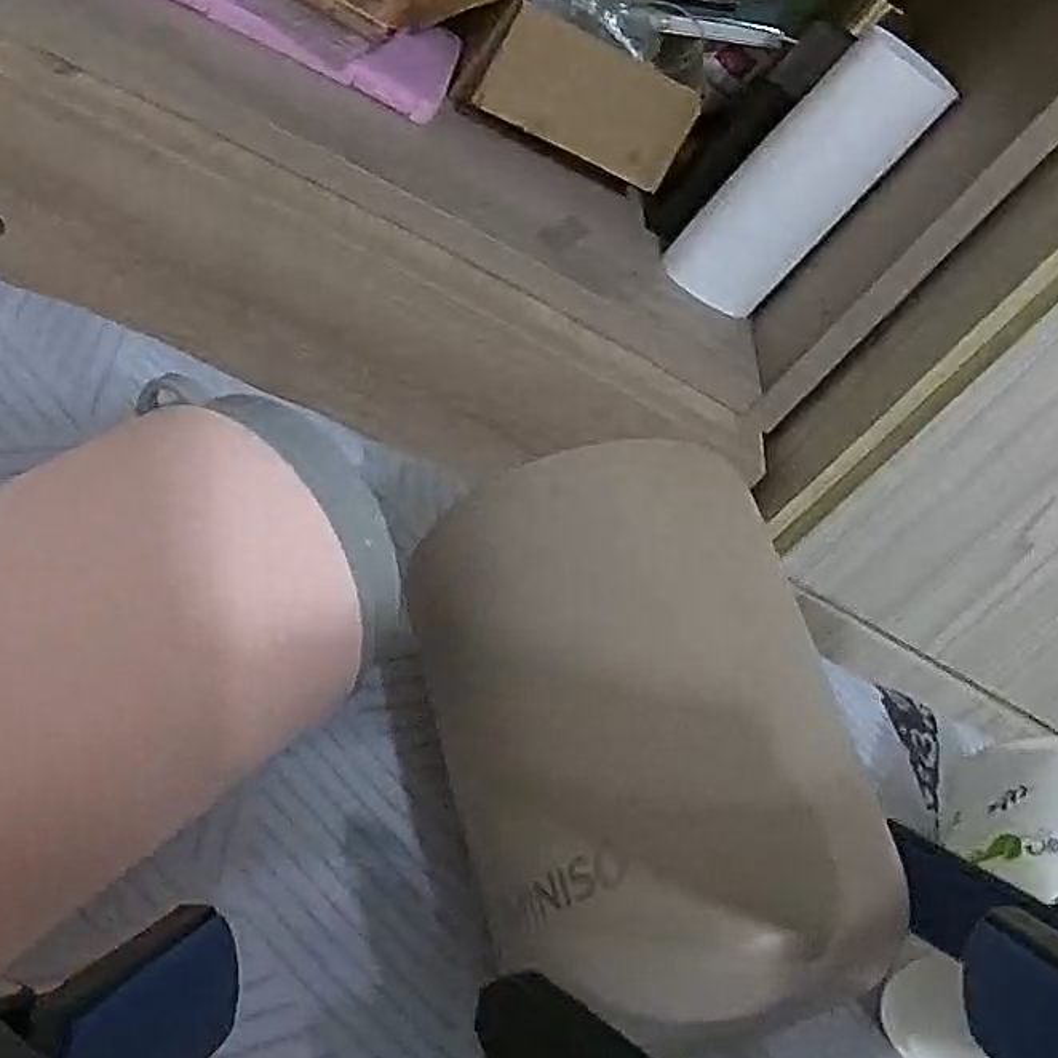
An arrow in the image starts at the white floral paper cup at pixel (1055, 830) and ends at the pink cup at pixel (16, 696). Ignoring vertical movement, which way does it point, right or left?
left

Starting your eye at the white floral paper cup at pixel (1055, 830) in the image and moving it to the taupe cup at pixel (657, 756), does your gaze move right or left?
left

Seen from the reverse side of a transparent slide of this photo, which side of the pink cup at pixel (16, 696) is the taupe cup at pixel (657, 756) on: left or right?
left

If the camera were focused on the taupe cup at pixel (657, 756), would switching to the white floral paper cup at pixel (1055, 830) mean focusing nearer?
no

